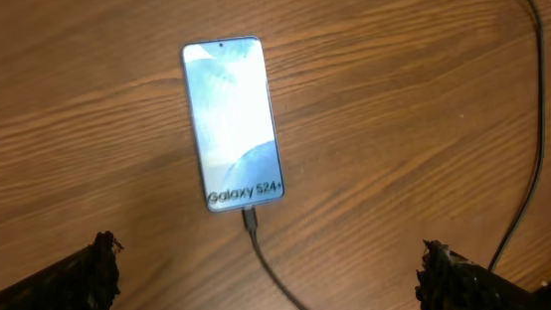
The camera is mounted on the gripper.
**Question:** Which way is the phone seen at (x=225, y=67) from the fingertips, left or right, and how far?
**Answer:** 2 inches left

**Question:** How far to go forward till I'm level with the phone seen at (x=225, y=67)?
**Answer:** 9 inches

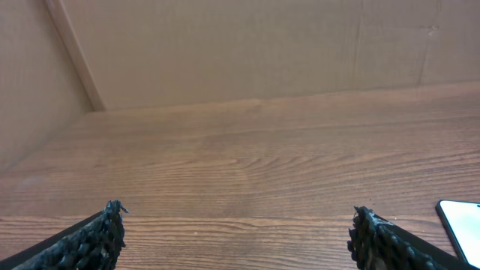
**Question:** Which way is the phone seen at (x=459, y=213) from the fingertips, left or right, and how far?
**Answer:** 9 inches right

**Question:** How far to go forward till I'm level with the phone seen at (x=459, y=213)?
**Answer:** 5 inches

